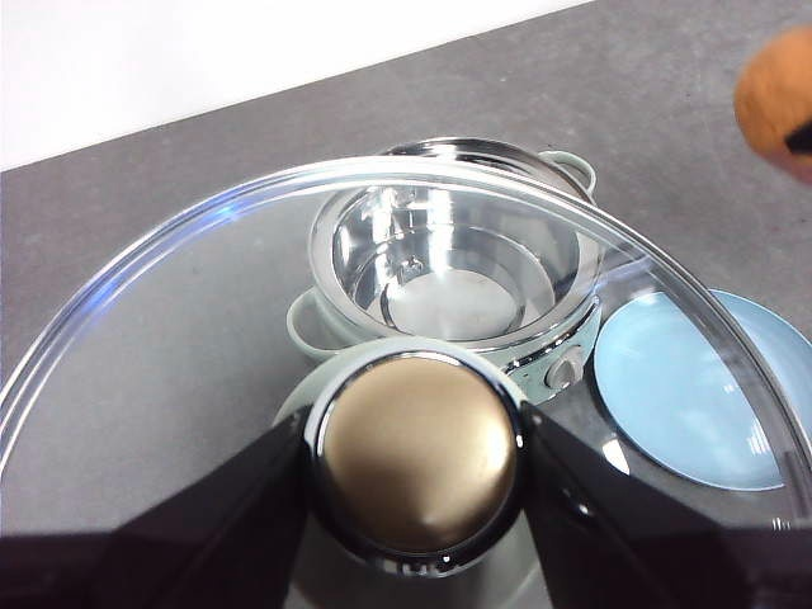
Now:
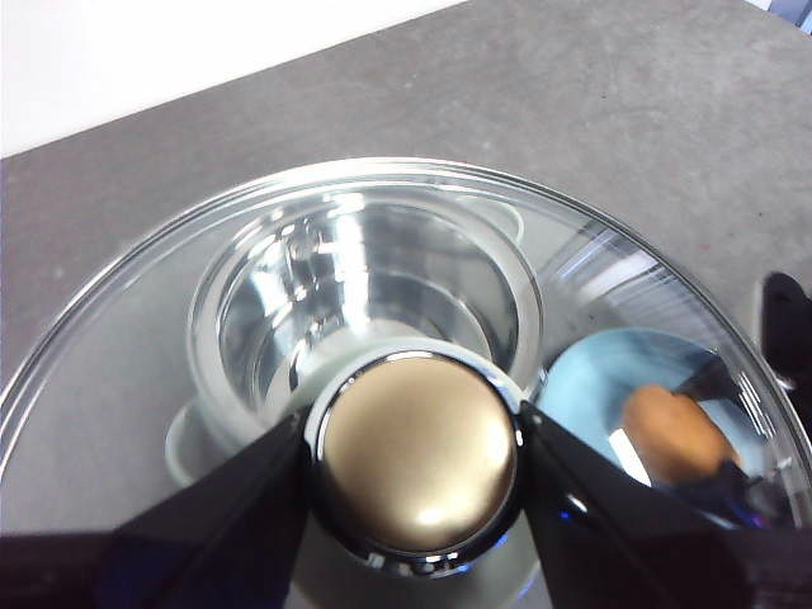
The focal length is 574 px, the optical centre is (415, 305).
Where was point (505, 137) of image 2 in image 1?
[589, 126]
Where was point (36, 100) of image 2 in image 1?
[191, 77]
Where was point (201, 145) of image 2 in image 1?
[319, 122]
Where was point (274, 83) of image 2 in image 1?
[385, 74]
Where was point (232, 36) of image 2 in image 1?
[353, 32]
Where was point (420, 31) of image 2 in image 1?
[518, 34]
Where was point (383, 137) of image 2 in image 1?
[477, 122]
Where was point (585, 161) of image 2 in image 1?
[664, 149]
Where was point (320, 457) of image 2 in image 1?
moved
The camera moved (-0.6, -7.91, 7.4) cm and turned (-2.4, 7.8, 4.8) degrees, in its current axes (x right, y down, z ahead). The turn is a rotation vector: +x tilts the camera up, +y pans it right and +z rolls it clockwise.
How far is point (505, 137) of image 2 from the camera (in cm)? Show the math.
Same point in image 1: (589, 126)
Lens distortion: small
Corrected for the turn = (589, 126) rotated by (2.4, -7.8, -4.8) degrees = (492, 94)
Parallax in y = 94 - 137 = -43 px
Pixels from centre = 94 - 305 = -211 px
Depth = (focal length * move down - pixels from centre * move ahead) / parallax = (574 * (-7.91) - (-211) * 7.4) / (-43) = (-4540.34 - (-1561.4)) / (-43) = -2978.94 / (-43) = 69.3 cm
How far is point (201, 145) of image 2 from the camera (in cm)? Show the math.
Same point in image 1: (319, 122)
Lens distortion: small
Corrected for the turn = (319, 122) rotated by (2.4, -7.8, -4.8) degrees = (217, 101)
Parallax in y = 101 - 145 = -44 px
Pixels from centre = 101 - 305 = -204 px
Depth = (focal length * move down - pixels from centre * move ahead) / parallax = (574 * (-7.91) - (-204) * 7.4) / (-44) = (-4540.34 - (-1509.6)) / (-44) = -3030.74 / (-44) = 68.9 cm
